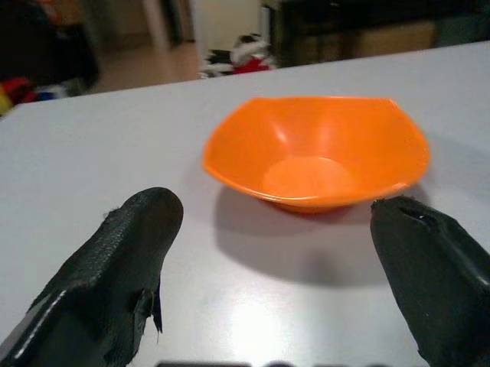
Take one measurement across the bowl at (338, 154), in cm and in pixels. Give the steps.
Physical size ≈ 19.1 cm
Edge pixels: (203, 154), (429, 154)
Size in the image = 429 - 203 = 226 px
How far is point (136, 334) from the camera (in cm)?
7.3
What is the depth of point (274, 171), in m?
0.341
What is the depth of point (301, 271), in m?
0.253
